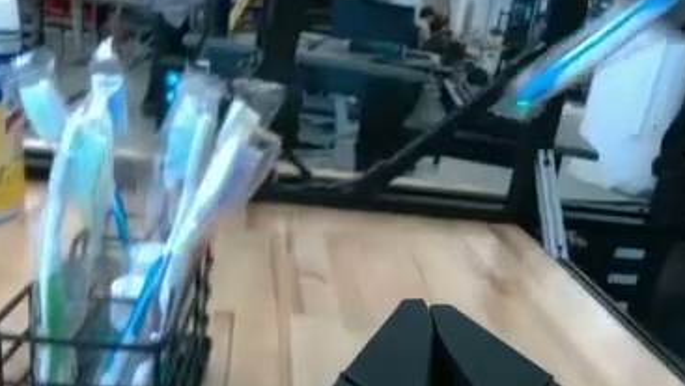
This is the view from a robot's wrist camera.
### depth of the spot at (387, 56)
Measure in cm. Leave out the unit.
120

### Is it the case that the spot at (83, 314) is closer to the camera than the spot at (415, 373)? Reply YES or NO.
NO

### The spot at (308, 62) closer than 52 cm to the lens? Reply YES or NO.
NO

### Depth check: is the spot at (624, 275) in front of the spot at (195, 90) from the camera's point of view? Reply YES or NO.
NO

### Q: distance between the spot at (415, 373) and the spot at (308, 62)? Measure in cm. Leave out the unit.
107

